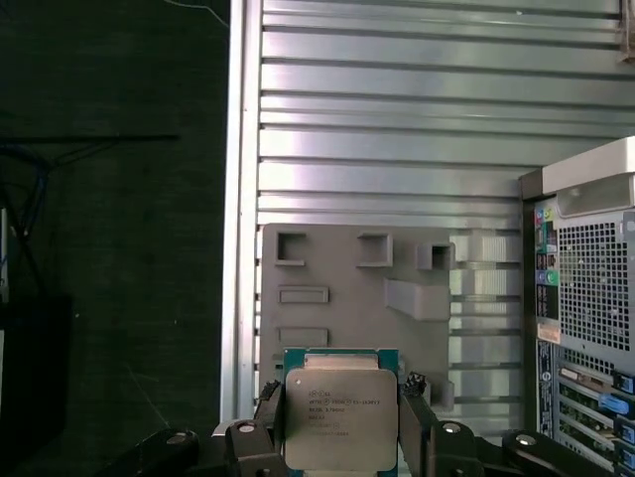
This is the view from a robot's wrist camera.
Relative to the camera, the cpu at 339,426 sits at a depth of 14.9 cm.
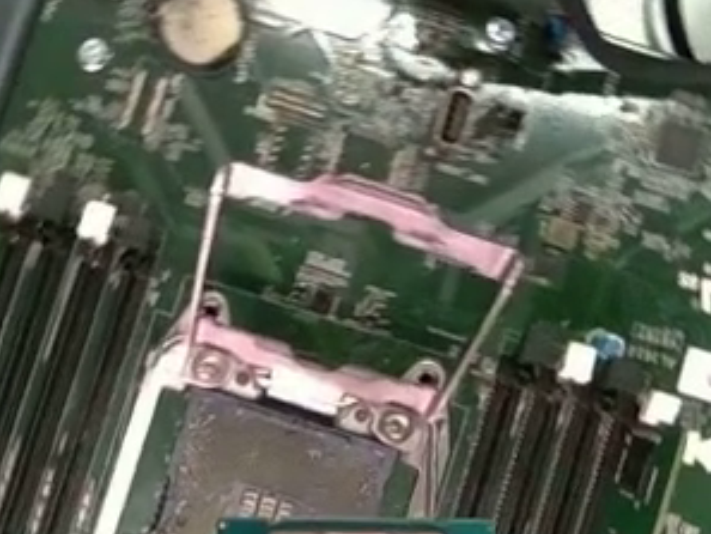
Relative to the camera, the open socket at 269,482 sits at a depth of 22.9 cm.
